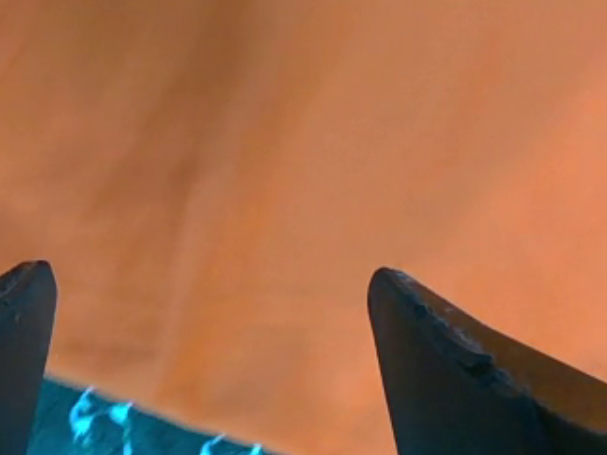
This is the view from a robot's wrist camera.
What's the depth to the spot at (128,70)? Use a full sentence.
Seen from the camera, the spot at (128,70) lies at a depth of 173 millimeters.

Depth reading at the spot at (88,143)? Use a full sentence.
The range from the camera to the spot at (88,143) is 177 millimeters.

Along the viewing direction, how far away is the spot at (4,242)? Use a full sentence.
Measured from the camera, the spot at (4,242) is 180 millimeters away.

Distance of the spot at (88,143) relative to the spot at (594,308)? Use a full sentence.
The Euclidean distance from the spot at (594,308) to the spot at (88,143) measures 196 millimeters.

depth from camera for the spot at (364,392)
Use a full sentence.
The spot at (364,392) sits 256 millimeters from the camera.

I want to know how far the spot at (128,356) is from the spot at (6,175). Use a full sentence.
The actual distance between the spot at (128,356) and the spot at (6,175) is close to 64 millimeters.

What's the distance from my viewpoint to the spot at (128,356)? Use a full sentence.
The estimated depth of the spot at (128,356) from the camera is 206 millimeters.

